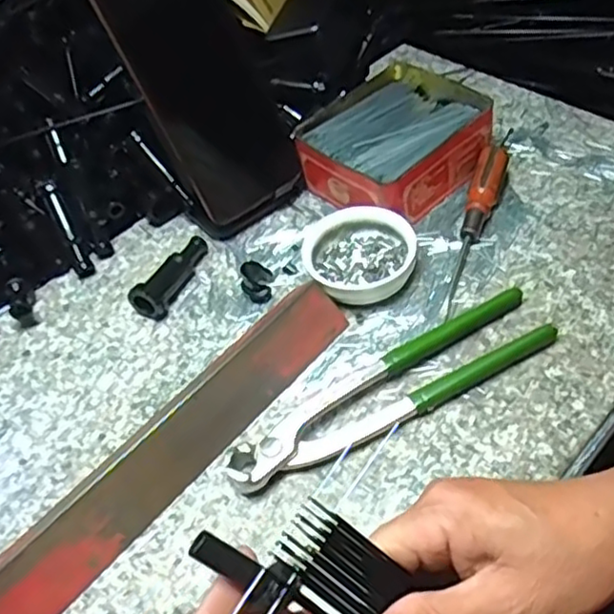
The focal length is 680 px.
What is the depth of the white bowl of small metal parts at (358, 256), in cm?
44.6
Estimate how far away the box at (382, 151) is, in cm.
50.4
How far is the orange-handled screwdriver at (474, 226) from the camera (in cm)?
46.3
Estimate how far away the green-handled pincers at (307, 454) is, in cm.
39.0
